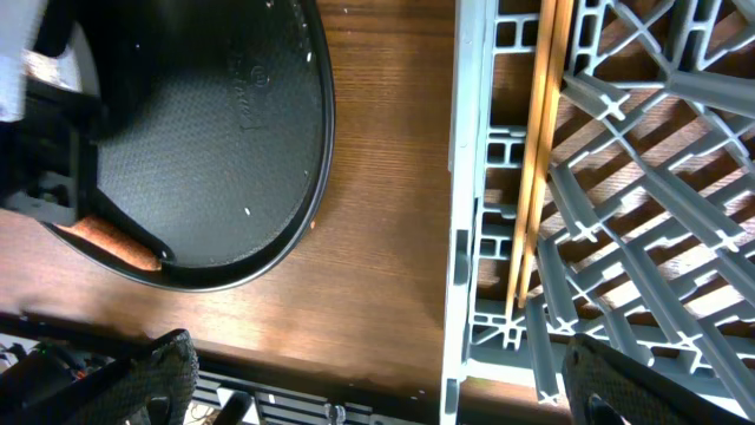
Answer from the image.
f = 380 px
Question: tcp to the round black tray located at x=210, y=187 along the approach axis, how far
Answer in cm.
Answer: 23.2

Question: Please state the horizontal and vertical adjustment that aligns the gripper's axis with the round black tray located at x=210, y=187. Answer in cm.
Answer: 14.1 to the left and 4.5 down

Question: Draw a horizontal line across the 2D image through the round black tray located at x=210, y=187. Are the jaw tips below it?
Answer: yes

